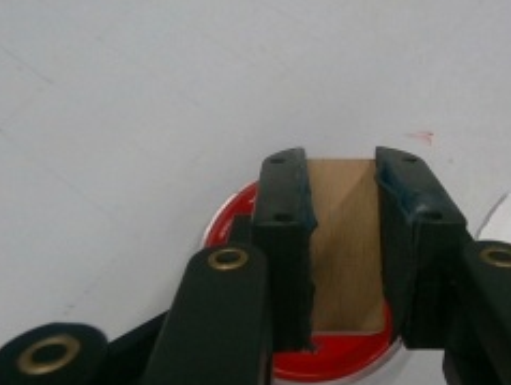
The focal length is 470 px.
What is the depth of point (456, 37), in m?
0.21
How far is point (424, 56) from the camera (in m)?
0.21
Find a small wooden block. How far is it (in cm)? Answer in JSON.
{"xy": [344, 254], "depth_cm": 9.7}
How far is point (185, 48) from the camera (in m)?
0.21
